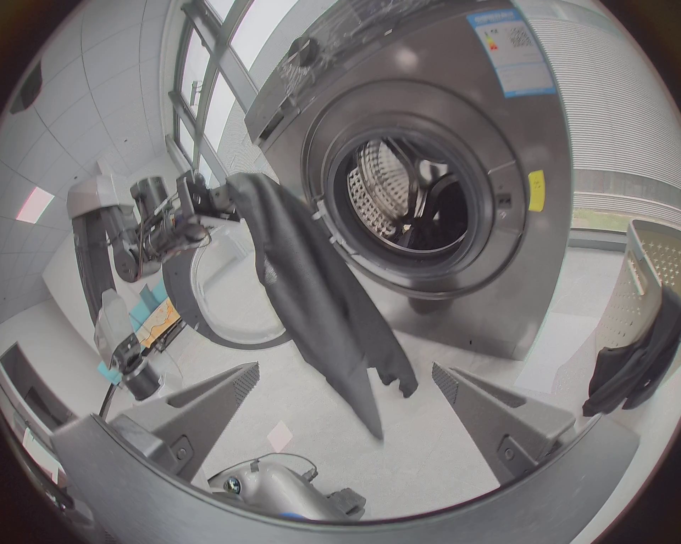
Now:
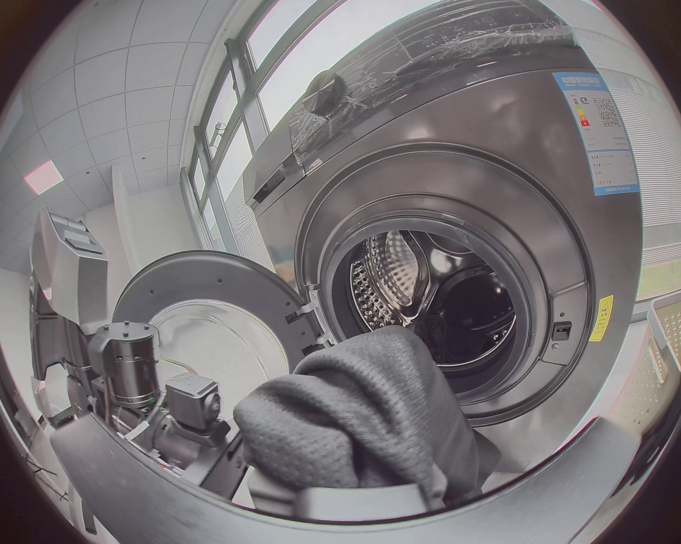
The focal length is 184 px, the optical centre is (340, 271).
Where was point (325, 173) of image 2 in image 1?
[314, 109]
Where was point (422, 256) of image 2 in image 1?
[410, 166]
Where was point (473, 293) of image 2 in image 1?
[459, 198]
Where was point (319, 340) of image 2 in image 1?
[330, 241]
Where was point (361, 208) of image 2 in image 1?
[345, 129]
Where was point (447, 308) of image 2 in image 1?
[437, 212]
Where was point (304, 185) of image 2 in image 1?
[299, 120]
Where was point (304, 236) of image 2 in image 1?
[306, 158]
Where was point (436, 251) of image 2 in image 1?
[422, 162]
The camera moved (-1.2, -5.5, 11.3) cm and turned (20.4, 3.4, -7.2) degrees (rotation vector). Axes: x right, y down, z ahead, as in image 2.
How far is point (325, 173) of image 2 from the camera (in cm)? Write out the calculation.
Match in image 1: (314, 109)
Lens distortion: too large to triangulate
Depth: about 22.7 cm
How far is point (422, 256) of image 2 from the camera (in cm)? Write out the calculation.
Match in image 1: (410, 166)
Lens distortion: too large to triangulate
Depth: about 46.9 cm
